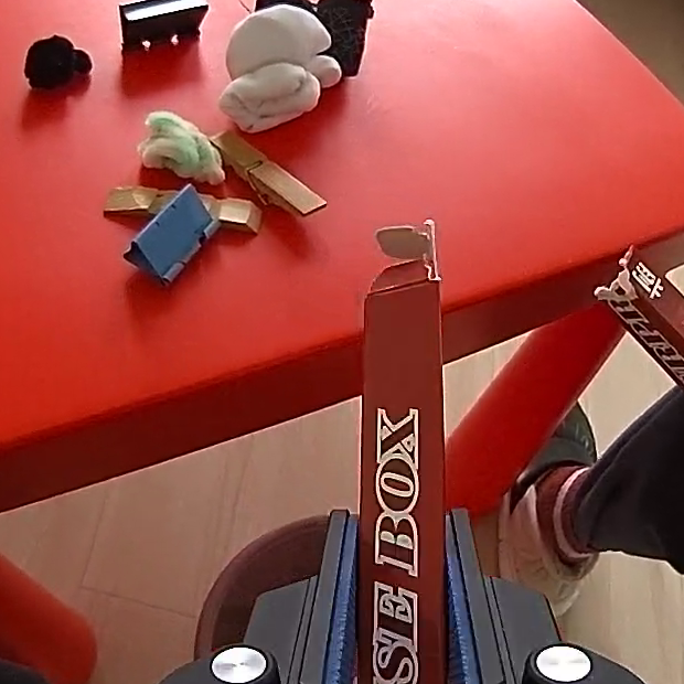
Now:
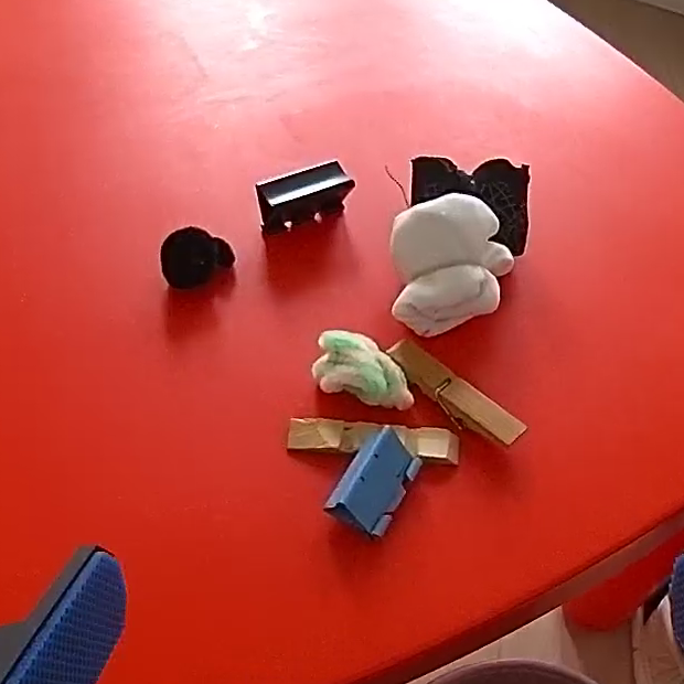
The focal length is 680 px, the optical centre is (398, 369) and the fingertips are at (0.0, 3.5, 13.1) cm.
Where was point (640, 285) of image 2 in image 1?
[476, 115]
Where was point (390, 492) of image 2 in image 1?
[185, 244]
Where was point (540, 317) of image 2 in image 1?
[365, 126]
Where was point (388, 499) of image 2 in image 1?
[183, 250]
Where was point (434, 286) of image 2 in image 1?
[256, 79]
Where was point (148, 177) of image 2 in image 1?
[34, 10]
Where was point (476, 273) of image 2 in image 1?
[296, 70]
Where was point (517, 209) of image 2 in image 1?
[355, 32]
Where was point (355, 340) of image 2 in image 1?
[176, 119]
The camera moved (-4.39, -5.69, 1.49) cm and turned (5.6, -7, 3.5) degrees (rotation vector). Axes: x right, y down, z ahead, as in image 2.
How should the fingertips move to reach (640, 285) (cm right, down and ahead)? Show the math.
Same point in image 1: (476, 115)
Lens distortion: too large to triangulate
Estimated depth: about 30.4 cm
Right of the camera: about 11.4 cm
Down from the camera: about -4.0 cm
Offset = (right, down, depth) - fingertips = (11.4, -4.0, 30.4) - (0.0, 3.5, 13.1) = (11.4, -7.5, 17.3) cm
Between the fingers? no
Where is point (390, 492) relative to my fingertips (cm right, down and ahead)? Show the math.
Same point in image 1: (185, 244)
Lens distortion: small
Without the rotation = (185, 244) rotated by (-5.6, 7, -3.5) degrees = (270, 325)
Shift in y = 325 - 492 = -167 px
Pixels from centre = 325 - 369 = -44 px
Depth = (focal length * move down - pixels from centre * move ahead) / shift = (680 * (-5.69) - (-44) * 1.49) / (-167) = (-3869.2 - (-65.56)) / (-167) = -3803.64 / (-167) = 22.8 cm
Right of the camera = (x - centre x) * depth / focal length = (390 - 398) * 22.8 / 680 = -0.3 cm
Down from the camera = (y - centre y) * depth / focal length = (492 - 369) * 22.8 / 680 = 4.1 cm
Offset = (right, down, depth) - fingertips = (-0.3, 4.1, 22.8) - (0.0, 3.5, 13.1) = (-0.3, 0.6, 9.7) cm
Between the fingers? no
